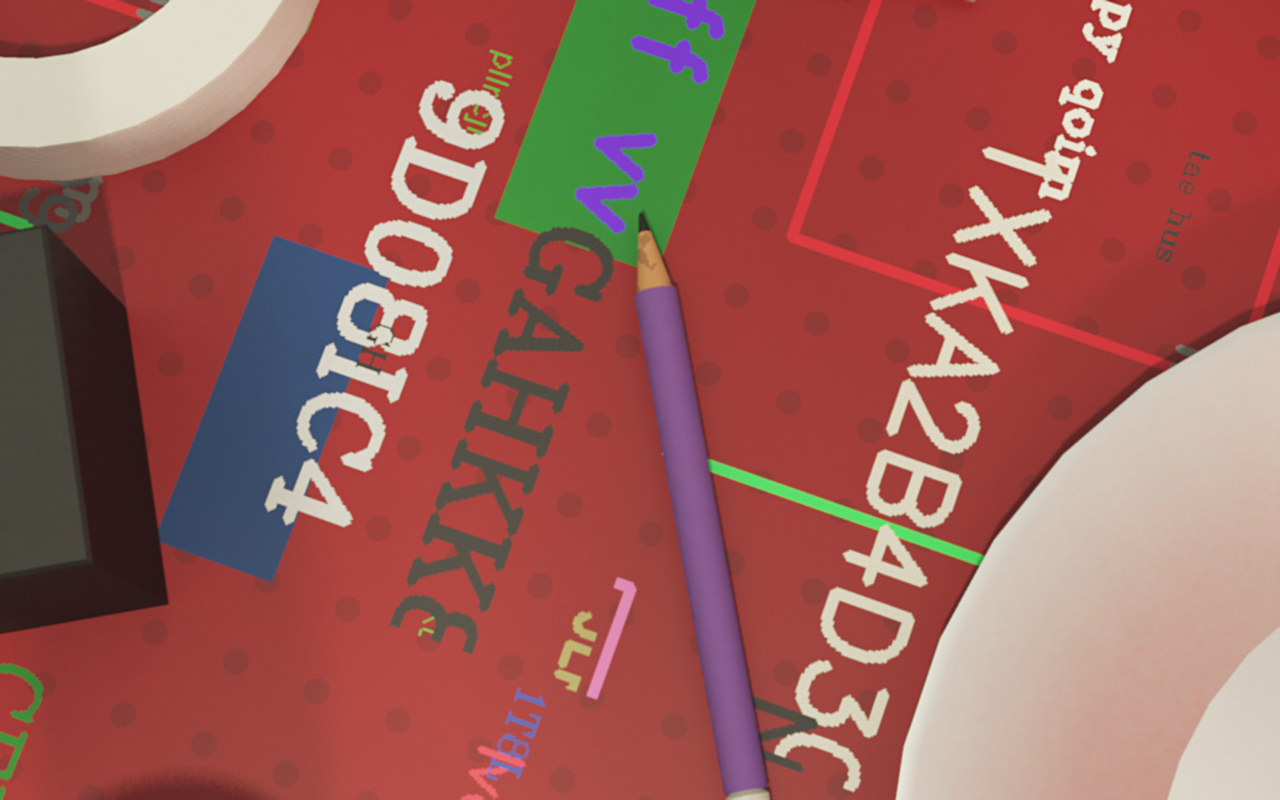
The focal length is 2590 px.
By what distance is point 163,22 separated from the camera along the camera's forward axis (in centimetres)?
49.7

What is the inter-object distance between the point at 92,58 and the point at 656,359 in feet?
0.401

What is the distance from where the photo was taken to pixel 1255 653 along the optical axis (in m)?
0.492

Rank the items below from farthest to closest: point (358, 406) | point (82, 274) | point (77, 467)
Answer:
point (358, 406), point (82, 274), point (77, 467)

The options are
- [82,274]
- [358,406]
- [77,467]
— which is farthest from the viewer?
[358,406]

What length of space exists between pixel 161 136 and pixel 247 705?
0.366 feet

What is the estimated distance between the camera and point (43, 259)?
44.4 cm

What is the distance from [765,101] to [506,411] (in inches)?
3.18

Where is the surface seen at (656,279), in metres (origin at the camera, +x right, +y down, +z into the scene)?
(0.003, -0.023, 0.503)

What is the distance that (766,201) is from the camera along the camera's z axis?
1.684 feet

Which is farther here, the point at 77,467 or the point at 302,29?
the point at 302,29

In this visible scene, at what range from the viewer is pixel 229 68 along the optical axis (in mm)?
496

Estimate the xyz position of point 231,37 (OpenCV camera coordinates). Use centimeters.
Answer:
(-7.8, -6.9, 49.6)

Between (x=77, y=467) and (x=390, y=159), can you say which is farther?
(x=390, y=159)

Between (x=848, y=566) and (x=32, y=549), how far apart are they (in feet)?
0.513

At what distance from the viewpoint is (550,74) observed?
0.519 m

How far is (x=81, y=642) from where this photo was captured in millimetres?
499

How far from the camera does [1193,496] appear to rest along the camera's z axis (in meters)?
0.487

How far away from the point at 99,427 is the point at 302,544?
5.6 cm

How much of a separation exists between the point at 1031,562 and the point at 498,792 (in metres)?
0.110

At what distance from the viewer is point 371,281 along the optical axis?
1.678ft

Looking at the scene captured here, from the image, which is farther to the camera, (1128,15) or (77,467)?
(1128,15)

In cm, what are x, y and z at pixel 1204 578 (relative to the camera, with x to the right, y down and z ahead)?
(10.6, 3.4, 48.9)
